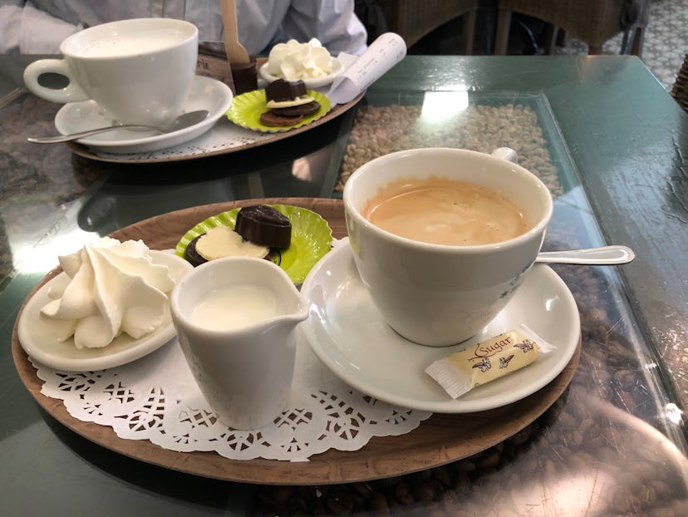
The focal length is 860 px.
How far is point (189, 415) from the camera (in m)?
0.42
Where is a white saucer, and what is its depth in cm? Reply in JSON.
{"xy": [408, 361], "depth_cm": 44.4}
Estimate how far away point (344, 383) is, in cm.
43.5
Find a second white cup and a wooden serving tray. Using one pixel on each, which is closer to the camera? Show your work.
Second white cup: at (125, 68), depth ~ 63.4 cm
Wooden serving tray: at (327, 464), depth ~ 39.9 cm
Comparison: 39.9 < 63.4
Closer to the camera: wooden serving tray
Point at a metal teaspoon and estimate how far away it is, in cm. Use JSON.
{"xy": [161, 130], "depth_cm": 68.9}
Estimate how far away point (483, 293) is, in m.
0.41
